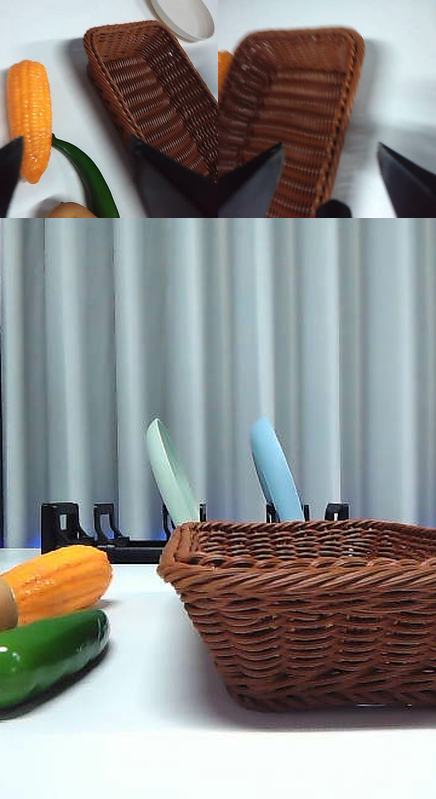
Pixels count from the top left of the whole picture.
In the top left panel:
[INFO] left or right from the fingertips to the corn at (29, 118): Left.
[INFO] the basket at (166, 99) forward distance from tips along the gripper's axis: 271 millimeters.
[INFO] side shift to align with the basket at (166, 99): Right by 148 millimeters.
